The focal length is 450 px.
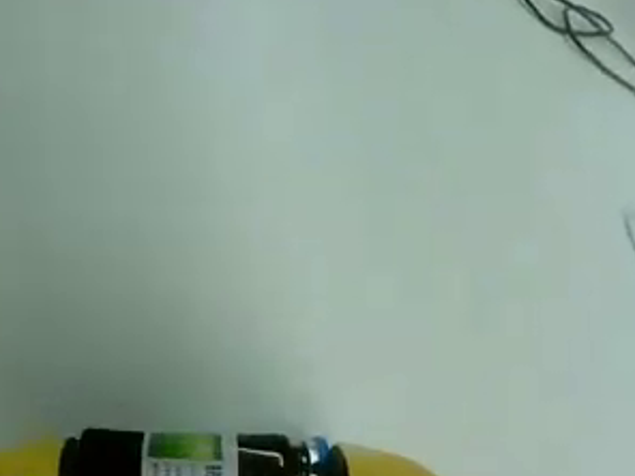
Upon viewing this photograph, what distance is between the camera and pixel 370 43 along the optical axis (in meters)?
0.23

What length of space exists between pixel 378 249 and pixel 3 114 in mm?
169

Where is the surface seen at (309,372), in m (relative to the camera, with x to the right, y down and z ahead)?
(-0.001, 0.042, 0.140)

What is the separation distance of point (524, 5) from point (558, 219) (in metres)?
0.24

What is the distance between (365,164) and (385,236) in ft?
0.11

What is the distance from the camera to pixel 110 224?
147mm

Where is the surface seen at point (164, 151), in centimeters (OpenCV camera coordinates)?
(-5.9, -3.4, 16.8)

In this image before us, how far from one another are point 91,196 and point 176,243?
0.126ft

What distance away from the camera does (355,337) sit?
0.489ft

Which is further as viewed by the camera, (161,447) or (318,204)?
(318,204)

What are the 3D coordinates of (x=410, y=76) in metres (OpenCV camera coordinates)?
(0.052, -0.084, 0.227)

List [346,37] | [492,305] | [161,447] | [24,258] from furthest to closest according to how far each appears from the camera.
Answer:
[346,37] > [492,305] > [24,258] > [161,447]

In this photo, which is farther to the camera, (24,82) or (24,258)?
(24,82)

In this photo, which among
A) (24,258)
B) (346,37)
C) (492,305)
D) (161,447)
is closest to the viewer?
(161,447)

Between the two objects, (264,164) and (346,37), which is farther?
(346,37)

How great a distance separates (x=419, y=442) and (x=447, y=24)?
0.817ft

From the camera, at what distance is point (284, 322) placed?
14.6 cm

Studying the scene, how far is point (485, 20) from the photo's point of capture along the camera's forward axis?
0.29 meters

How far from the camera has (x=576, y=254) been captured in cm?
19.4

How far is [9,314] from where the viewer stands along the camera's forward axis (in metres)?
0.12

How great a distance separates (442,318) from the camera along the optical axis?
0.527ft

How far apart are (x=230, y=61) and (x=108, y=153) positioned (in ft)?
0.26

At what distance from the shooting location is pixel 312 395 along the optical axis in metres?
0.14
